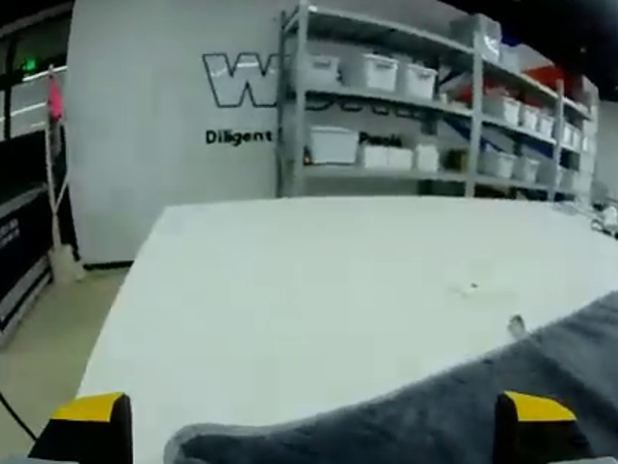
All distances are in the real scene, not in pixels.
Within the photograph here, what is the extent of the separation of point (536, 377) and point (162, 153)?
251.3 cm

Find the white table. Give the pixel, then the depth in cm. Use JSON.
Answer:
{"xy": [273, 291], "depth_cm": 39.2}

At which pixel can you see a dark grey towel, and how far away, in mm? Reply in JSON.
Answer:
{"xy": [422, 454], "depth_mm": 161}

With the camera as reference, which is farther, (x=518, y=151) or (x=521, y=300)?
(x=518, y=151)

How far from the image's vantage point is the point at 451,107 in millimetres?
2159

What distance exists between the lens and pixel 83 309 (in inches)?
62.79

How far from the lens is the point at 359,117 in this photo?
2674 millimetres

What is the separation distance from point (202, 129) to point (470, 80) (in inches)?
108.06

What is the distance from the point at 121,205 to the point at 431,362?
2.504m

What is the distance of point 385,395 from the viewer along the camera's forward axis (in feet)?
0.723

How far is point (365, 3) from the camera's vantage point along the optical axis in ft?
7.705

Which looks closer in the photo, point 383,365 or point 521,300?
point 383,365

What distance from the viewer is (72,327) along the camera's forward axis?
4.619ft

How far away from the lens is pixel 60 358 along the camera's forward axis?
114.6 cm

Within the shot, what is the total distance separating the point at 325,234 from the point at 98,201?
2.232m

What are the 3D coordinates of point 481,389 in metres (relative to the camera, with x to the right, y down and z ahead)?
(0.147, 0.130, 0.216)

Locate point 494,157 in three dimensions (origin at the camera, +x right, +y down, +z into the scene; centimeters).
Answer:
(184.1, -77.5, 272.5)

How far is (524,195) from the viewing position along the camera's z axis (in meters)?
3.389

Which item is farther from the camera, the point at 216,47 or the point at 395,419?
the point at 216,47
